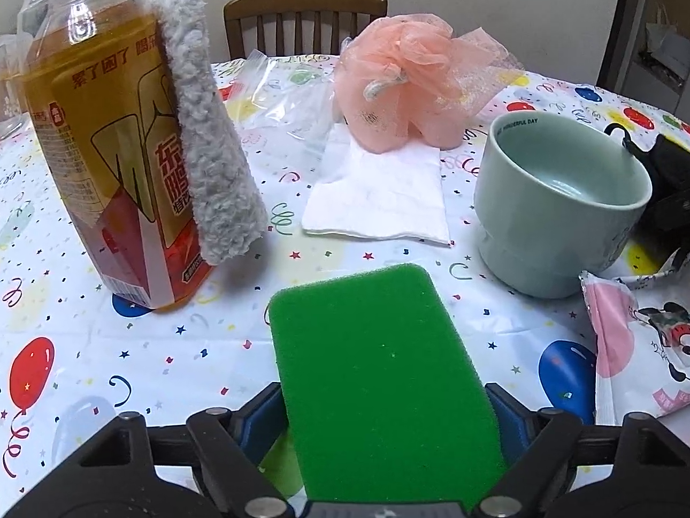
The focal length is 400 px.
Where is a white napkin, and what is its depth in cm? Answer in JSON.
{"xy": [383, 194], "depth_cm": 24.5}
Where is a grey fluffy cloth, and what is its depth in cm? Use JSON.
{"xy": [206, 140], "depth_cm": 14.1}
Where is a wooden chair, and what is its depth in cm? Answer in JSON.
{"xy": [306, 2], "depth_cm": 80.7}
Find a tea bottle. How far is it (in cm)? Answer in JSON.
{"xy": [105, 152], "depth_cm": 11.7}
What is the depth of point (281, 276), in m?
0.201
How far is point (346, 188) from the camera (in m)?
0.247
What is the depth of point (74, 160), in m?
0.112
